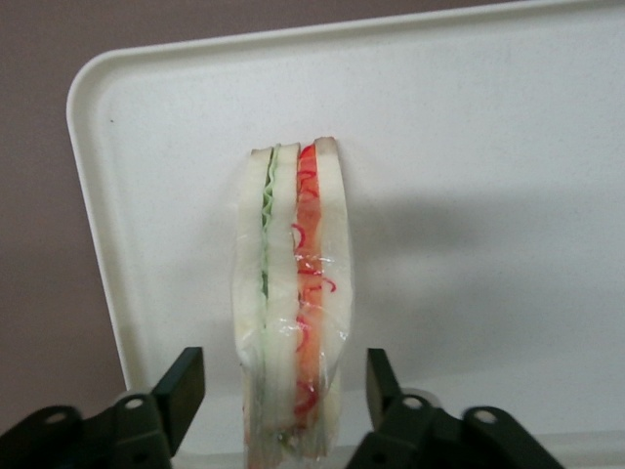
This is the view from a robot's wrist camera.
Operator: Fingertips to the tray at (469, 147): how far, in centimetres?
Robot: 14.5
Operator: How far to the left or right of where the gripper is pointing is the sandwich, in centimetres? Positive means right.
Robot: +0.4
Operator: In the wrist cam view, is the sandwich up or down from where the gripper points, and by how much, in centimetres? Use signs: + is down.
Robot: -3.3
